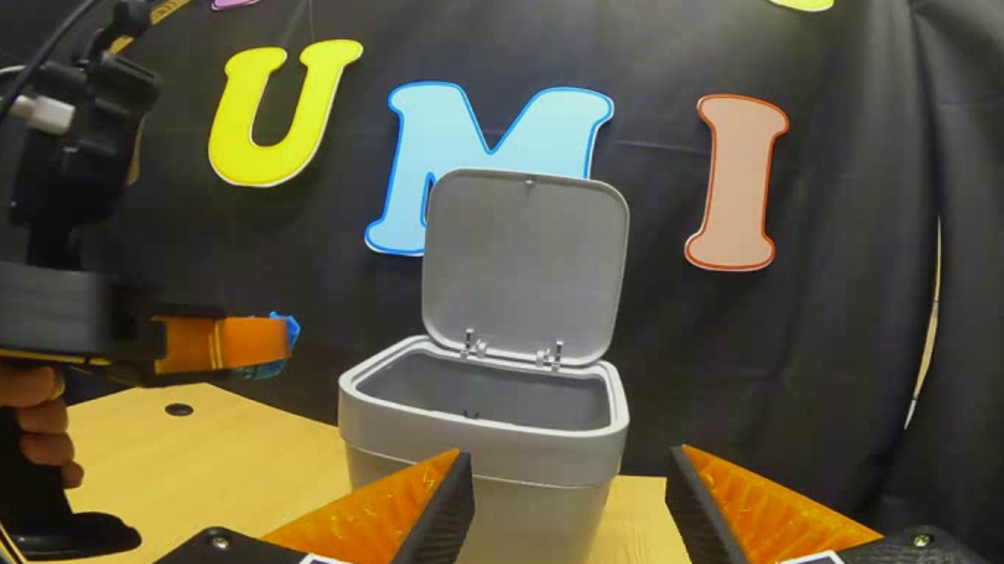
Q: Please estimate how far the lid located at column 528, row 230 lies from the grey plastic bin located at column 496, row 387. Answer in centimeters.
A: 17.9 cm
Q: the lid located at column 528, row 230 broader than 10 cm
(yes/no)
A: Yes
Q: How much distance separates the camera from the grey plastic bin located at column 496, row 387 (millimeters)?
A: 444 mm
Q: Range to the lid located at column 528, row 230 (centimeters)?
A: 42.5 cm
